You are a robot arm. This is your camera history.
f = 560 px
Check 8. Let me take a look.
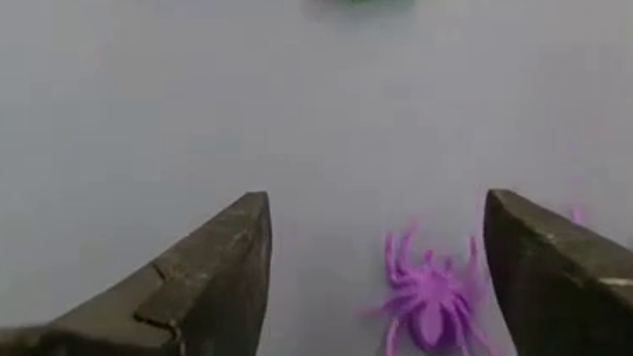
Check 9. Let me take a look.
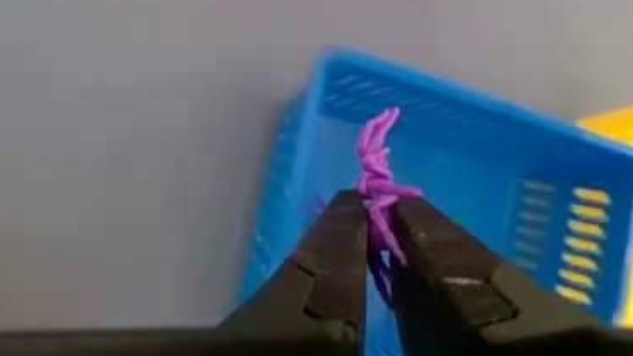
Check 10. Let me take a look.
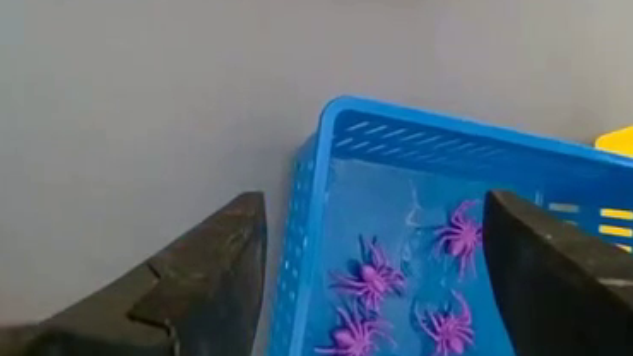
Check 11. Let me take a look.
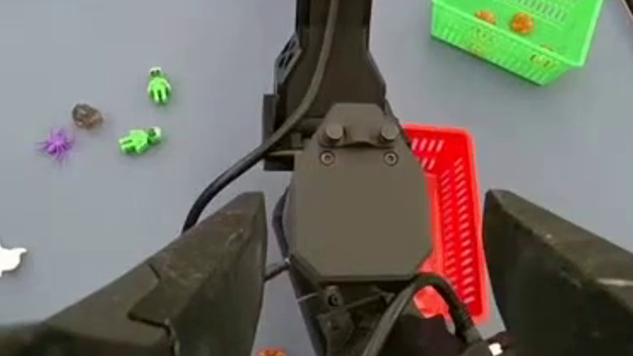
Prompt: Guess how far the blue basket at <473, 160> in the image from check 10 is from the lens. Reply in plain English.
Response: The blue basket at <473, 160> in the image from check 10 sits about 8.5 in away.

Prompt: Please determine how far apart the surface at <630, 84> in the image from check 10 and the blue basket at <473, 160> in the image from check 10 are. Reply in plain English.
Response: ~5.3 in

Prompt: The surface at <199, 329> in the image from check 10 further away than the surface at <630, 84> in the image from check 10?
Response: No

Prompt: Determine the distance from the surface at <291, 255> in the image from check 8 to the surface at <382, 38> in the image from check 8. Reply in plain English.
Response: That's roughly 2.8 in.

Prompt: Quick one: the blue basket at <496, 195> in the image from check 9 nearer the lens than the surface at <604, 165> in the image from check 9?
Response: No

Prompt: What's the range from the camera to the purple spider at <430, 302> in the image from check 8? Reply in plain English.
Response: It's about 4.7 in away.

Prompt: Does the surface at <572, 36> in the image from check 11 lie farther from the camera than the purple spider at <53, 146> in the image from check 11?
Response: Yes

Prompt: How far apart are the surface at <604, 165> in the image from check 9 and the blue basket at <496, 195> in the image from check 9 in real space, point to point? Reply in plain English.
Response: The distance is about 2.0 in.

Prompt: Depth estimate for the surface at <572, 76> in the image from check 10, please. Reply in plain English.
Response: It's about 10.8 in away.

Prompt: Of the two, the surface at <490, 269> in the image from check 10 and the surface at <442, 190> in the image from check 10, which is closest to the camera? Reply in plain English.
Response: That's the surface at <490, 269> in the image from check 10.

